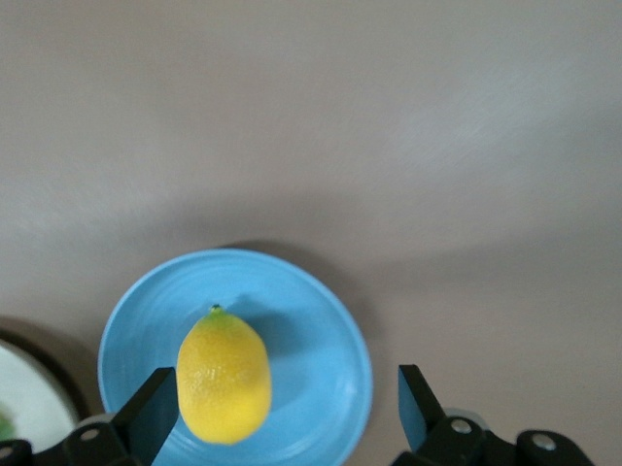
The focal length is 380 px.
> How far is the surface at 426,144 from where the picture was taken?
0.261 m
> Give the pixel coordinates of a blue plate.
311,331
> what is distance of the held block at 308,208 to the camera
not in this picture
